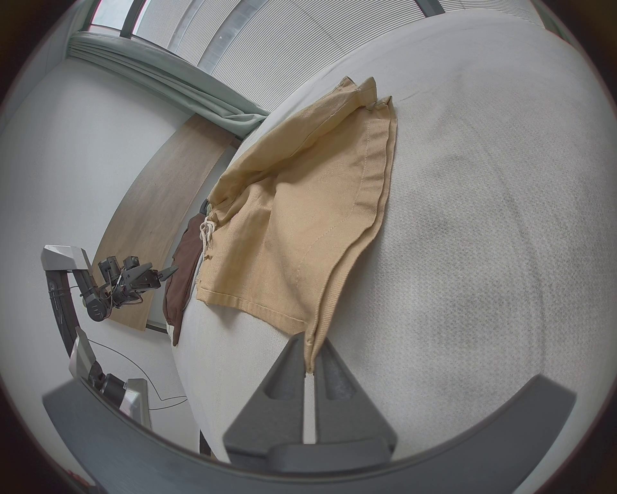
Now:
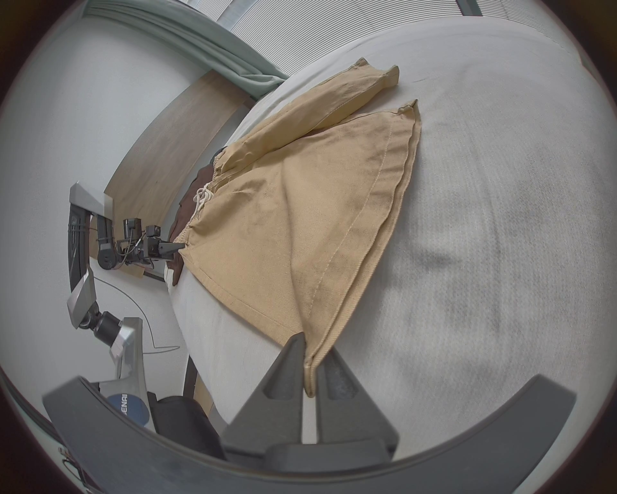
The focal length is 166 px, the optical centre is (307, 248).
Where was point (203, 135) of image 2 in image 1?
[193, 181]
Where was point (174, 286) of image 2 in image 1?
[175, 344]
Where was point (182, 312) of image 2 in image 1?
[184, 378]
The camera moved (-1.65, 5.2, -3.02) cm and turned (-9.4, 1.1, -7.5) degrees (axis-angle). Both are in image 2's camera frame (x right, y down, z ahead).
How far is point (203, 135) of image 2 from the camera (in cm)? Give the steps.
Same point in image 1: (193, 181)
Lens distortion: too large to triangulate
Depth ≈ 83.5 cm
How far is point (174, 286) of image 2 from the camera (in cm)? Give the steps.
Same point in image 1: (175, 344)
Lens distortion: too large to triangulate
Depth ≈ 44.6 cm
